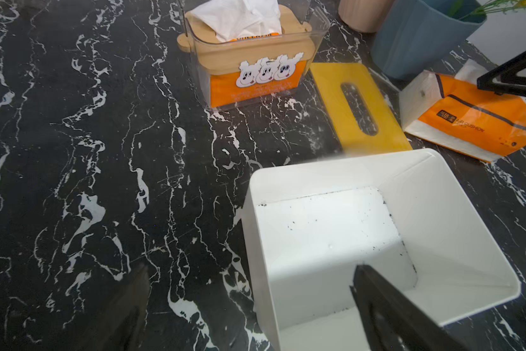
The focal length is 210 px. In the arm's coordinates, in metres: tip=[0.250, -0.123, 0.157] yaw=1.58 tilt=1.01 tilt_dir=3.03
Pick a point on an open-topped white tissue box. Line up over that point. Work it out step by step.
Open-topped white tissue box: pixel (450, 234)
Spot straight below the gripper: (228, 283)
Offset right in the image ≈ 0.217 m
Offset up in the image ≈ 0.040 m
Image right, in the arm's axes = (cos(yaw), sin(yaw)) = (cos(1.58), sin(1.58)) = (-0.009, 1.000)
Image up, in the arm's axes = (-sin(yaw), cos(yaw)) = (-1.000, -0.009)
Move = offset right × image right + offset up × image up = 0.217 × (-0.009, 1.000) + 0.040 × (-1.000, -0.009) = (-0.042, 0.217) m
Target = tip + move = (0.250, -0.123) + (-0.042, 0.217) = (0.208, 0.094) m
Distance to move = √((-0.042)² + 0.217²) = 0.221 m
Already lined up (within 0.02 m)? 0.221 ≥ 0.02, so no
